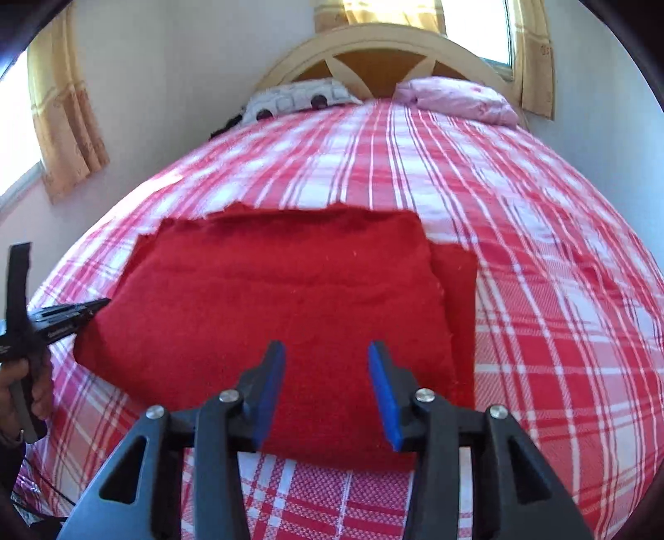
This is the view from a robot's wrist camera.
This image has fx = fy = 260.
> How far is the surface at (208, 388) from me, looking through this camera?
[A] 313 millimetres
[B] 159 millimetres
[B]
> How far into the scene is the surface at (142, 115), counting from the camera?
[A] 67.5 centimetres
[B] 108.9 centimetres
[B]
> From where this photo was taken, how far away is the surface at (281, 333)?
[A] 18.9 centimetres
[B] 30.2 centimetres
[A]
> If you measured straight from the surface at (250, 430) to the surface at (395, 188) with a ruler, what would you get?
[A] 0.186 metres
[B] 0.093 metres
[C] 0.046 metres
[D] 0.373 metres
[D]
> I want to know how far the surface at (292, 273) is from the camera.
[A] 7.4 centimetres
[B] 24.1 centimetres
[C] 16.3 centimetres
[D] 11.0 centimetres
[B]
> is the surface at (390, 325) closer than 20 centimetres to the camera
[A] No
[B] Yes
[B]
